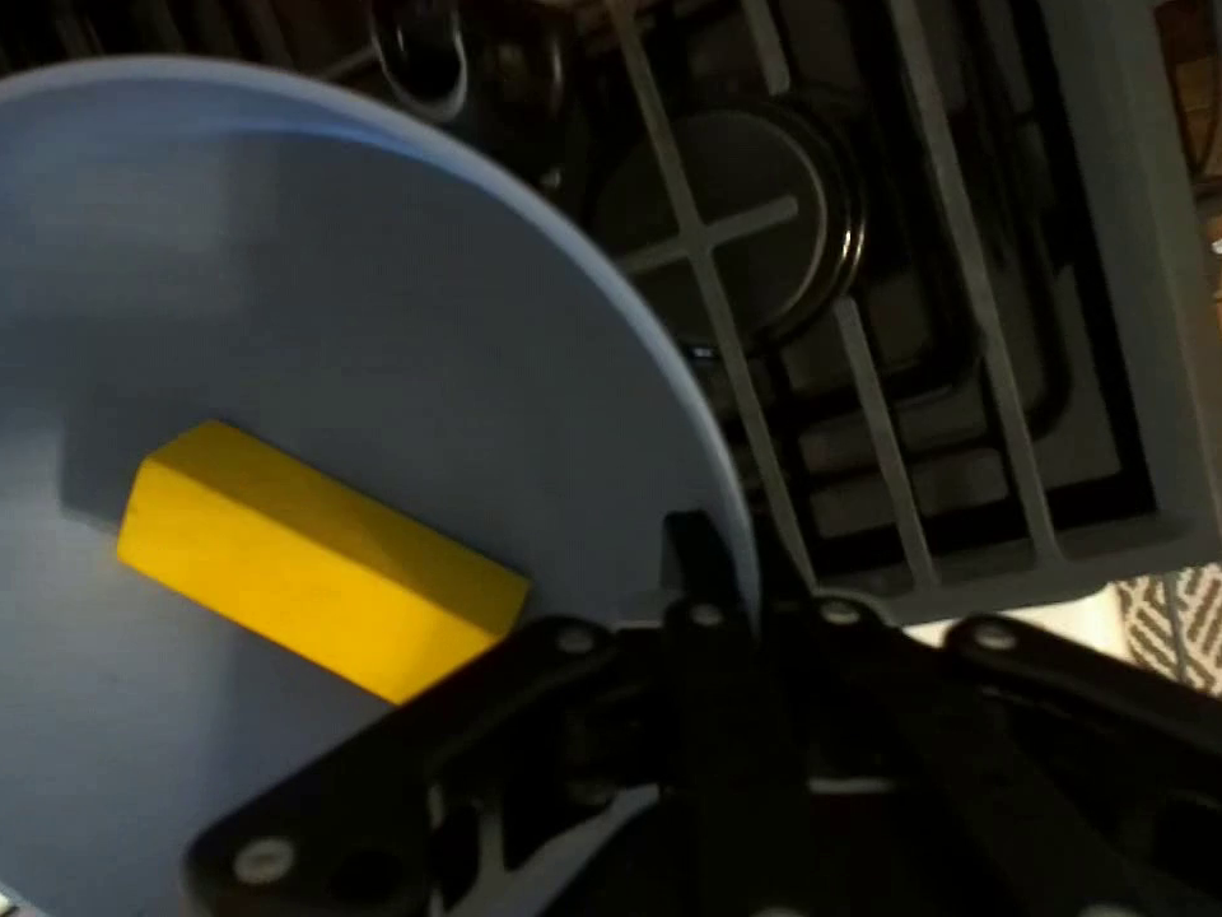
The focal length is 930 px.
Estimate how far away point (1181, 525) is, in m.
0.38
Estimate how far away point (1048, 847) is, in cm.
7.7
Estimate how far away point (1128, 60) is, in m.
0.34
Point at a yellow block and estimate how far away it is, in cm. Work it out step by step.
Position in the image: (275, 545)
Edge pixels: (277, 641), (354, 492)
Apparent size = √((354 - 277)² + (641 - 492)²) = 168 px
Physical size ≈ 3.8 cm
Distance from the camera = focal length × physical size / apparent size = 930 × 3.8 / 168 = 21.0 cm
